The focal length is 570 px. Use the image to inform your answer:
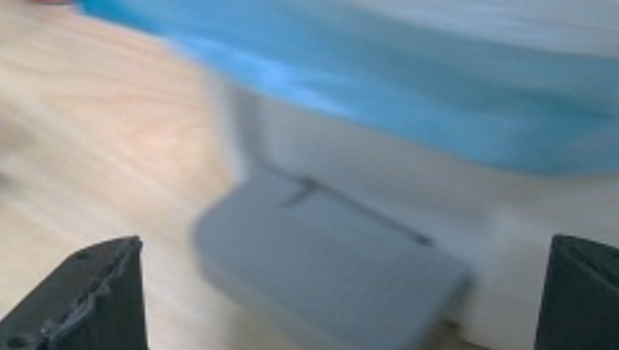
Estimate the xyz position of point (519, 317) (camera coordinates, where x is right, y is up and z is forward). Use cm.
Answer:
(5.4, -3.7, 14.3)

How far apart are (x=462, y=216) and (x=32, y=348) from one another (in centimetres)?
10.0

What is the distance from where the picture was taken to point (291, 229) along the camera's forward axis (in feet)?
0.510

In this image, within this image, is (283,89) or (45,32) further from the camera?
(45,32)

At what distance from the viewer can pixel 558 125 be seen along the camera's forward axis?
96mm

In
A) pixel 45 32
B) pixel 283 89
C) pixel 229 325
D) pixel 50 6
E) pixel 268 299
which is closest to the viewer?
pixel 283 89

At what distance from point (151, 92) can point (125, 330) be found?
0.191 m

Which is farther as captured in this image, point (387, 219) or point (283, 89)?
point (387, 219)

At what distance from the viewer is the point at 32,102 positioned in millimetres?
255

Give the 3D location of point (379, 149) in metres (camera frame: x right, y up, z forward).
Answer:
(0.017, 0.006, 0.136)

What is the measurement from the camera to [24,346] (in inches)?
2.36

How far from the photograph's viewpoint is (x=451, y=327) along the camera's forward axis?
0.539 feet

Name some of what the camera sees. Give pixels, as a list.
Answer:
- blue band (467,84)

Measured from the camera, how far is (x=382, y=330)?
0.130 meters

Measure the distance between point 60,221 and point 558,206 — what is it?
164mm

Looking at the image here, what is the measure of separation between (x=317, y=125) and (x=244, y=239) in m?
0.036

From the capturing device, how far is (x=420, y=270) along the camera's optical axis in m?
0.143

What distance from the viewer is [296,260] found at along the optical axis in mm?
147
